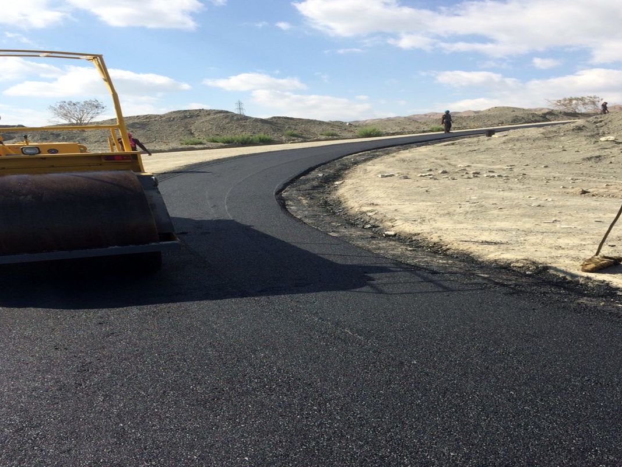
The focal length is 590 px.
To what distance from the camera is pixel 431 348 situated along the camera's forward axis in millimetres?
4220

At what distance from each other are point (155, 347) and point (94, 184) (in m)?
2.52

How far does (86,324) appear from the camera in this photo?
190 inches

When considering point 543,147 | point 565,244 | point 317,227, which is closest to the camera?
point 565,244

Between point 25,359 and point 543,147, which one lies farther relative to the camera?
point 543,147

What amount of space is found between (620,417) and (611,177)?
13318 millimetres

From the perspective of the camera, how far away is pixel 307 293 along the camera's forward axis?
565 cm

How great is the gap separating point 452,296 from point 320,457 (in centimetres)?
295

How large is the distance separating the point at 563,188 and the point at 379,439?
11.7m

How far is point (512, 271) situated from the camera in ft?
21.3

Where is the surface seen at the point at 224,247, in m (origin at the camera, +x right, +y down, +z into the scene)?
(-1.14, 0.18, 7.74)

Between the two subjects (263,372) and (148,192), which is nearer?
(263,372)

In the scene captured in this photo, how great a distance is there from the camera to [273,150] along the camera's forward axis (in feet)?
92.2

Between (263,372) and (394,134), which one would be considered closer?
(263,372)

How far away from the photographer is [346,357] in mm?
4098

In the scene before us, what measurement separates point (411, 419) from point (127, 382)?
70.9 inches

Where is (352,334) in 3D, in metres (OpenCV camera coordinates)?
(0.32, 0.78, 4.53)

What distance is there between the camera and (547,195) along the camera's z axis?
40.6ft

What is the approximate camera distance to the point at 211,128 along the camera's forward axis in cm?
5354

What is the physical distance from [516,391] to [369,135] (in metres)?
40.5

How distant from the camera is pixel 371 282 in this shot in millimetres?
6017

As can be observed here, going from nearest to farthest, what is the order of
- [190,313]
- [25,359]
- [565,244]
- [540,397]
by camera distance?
[540,397], [25,359], [190,313], [565,244]

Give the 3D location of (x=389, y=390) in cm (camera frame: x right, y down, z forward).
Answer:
(48, 96, 359)
